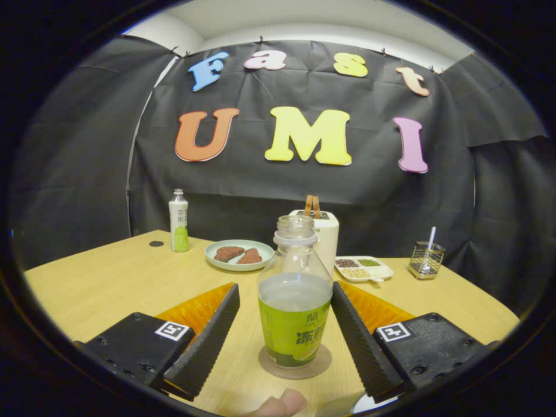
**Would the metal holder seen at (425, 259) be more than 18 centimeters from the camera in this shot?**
Yes

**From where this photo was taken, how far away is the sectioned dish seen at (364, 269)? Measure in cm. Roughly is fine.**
46 centimeters

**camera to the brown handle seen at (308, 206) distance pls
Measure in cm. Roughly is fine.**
49 centimeters

